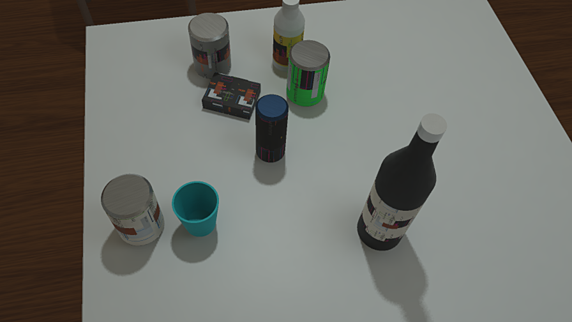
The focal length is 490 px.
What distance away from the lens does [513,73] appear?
1.02m

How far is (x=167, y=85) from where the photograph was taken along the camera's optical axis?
96.0 centimetres

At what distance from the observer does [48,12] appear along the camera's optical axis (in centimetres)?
209.1

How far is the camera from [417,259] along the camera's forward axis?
796 millimetres

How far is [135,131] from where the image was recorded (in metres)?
0.90

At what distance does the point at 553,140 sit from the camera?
935mm

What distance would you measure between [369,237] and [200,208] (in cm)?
28.2

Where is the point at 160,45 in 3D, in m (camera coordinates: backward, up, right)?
(-1.015, 0.238, -0.259)

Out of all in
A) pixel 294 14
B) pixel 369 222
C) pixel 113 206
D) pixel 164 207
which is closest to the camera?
pixel 113 206

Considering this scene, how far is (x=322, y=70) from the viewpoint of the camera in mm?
867

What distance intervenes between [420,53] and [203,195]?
0.56 metres

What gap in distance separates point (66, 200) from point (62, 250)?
0.581 feet

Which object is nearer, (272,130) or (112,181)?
(112,181)

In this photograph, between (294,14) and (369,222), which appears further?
(294,14)

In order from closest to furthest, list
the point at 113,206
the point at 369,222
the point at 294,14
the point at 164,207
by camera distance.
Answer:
the point at 113,206, the point at 369,222, the point at 164,207, the point at 294,14

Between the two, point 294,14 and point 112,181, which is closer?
point 112,181

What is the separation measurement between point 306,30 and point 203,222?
1.701 ft

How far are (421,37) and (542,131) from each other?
0.32 meters

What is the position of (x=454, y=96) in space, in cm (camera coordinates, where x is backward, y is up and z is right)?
(-97.9, 12.8, 33.6)

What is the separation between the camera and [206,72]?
3.128ft

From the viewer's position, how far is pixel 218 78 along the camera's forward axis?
0.94m

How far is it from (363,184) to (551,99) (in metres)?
1.47

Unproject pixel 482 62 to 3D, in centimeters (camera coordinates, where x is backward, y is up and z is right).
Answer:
(-103.2, 20.7, 41.4)
